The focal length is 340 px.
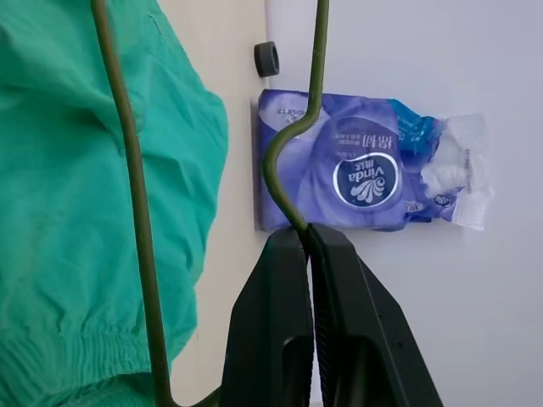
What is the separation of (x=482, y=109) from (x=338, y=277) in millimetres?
738

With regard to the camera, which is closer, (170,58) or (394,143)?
(170,58)

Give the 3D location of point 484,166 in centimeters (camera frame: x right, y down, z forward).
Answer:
(41.9, -7.2, 64.4)

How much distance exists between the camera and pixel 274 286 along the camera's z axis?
0.226 feet

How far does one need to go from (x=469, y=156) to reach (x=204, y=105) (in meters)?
0.54

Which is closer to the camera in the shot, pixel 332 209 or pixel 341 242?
pixel 341 242

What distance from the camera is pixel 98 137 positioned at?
181 mm

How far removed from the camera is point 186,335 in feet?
0.86

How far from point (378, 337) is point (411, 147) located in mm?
645

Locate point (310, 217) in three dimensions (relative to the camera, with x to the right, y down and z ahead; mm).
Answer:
(71, 23, 553)

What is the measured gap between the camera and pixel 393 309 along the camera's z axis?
0.07m

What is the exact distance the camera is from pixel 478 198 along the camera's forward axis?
633mm

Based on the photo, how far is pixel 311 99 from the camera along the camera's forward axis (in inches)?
4.26

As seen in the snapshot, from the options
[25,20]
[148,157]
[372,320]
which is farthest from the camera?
[148,157]

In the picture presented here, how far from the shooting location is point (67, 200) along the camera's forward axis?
0.17m

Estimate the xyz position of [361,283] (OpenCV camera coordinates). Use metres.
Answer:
(0.019, 0.017, 0.070)

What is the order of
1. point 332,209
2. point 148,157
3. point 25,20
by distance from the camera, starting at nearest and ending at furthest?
point 25,20, point 148,157, point 332,209

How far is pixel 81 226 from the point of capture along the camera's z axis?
172mm

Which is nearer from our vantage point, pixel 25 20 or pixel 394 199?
pixel 25 20

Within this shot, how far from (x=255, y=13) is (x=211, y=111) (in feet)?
1.33

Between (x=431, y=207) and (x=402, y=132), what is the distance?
152 mm

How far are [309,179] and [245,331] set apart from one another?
1.665ft

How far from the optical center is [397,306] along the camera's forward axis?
0.07 metres
